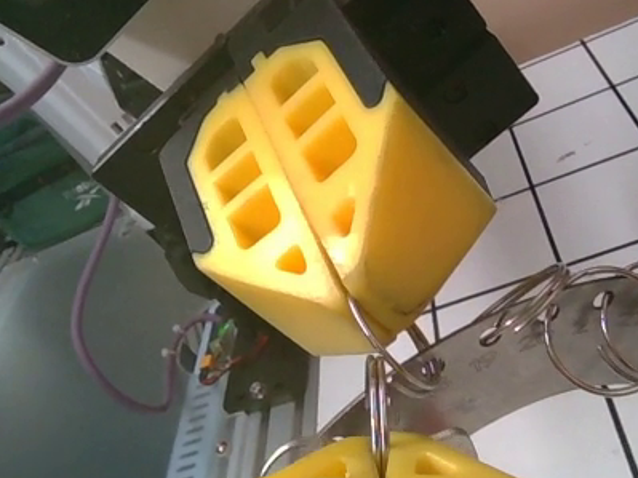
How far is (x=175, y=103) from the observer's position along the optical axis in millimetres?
159

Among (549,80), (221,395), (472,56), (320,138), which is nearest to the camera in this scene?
(320,138)

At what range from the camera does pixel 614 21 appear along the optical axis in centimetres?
64.9

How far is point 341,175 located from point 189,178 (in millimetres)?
41

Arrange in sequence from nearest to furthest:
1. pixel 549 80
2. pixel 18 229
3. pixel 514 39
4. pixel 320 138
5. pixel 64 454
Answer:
pixel 320 138
pixel 64 454
pixel 549 80
pixel 514 39
pixel 18 229

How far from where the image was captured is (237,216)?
121 mm

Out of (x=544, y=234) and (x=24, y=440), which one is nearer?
(x=544, y=234)

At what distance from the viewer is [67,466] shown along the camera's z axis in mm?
564

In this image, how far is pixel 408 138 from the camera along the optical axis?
4.21 inches

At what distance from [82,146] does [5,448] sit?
355 mm

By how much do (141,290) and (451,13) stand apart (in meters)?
0.617

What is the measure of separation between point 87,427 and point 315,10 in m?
0.550

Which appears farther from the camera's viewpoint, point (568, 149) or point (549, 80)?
point (549, 80)

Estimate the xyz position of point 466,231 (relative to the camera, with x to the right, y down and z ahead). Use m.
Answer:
(0.026, -0.001, 0.112)

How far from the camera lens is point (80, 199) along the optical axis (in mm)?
904

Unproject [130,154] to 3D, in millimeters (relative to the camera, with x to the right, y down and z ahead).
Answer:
(-47, -21, 163)

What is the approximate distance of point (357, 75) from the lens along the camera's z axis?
0.376 feet

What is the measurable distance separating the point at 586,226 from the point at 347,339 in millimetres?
407

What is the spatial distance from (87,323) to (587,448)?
22.03 inches

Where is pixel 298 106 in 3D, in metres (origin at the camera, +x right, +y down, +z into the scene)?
(-0.004, -0.025, 0.122)

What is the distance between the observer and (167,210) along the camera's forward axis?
173 mm

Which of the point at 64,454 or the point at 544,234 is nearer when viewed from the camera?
the point at 544,234

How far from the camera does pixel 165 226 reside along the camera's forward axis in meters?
0.175
